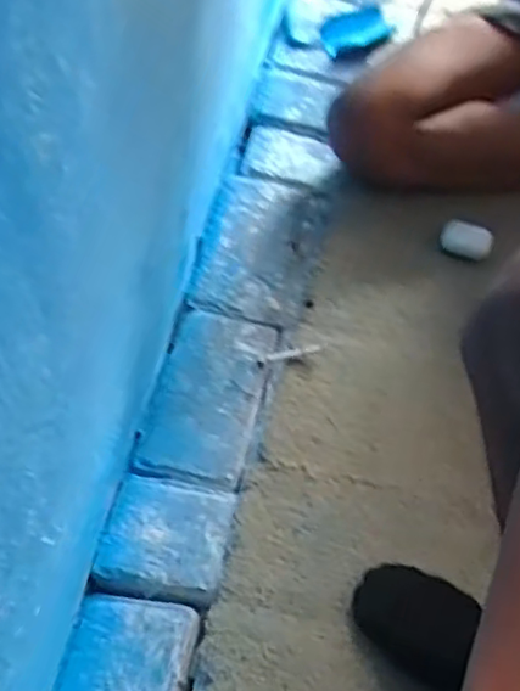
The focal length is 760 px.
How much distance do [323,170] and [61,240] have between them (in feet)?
1.858

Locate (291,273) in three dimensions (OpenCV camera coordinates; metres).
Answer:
(0.039, -0.086, 0.920)

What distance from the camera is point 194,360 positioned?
85.2cm

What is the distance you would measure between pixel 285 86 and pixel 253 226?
0.276 metres

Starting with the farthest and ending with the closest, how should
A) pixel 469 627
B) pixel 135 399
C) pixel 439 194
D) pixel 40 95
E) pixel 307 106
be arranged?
pixel 307 106, pixel 439 194, pixel 135 399, pixel 469 627, pixel 40 95

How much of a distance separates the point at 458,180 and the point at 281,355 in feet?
1.122

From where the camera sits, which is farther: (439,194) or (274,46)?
(274,46)

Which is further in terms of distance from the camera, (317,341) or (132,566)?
(317,341)

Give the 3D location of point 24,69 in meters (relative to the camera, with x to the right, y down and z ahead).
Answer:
(-0.127, -0.150, 0.445)

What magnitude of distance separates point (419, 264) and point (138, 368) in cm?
37.0

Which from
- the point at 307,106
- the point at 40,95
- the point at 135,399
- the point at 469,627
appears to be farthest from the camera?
the point at 307,106

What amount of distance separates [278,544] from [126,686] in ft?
0.592

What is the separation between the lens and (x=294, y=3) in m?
1.197

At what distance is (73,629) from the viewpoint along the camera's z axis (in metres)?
0.688

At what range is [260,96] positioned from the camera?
107.7 centimetres

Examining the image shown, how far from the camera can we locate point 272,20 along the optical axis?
1.108 m

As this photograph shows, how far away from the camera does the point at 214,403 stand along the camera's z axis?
2.698 ft

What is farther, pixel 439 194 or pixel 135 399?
pixel 439 194

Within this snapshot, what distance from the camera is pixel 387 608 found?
67.0cm

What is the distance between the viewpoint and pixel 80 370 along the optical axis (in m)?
0.624

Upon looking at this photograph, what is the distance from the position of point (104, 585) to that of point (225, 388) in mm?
242

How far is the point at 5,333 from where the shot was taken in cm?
46.8

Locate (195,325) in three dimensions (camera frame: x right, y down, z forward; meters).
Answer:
(-0.071, -0.022, 0.875)
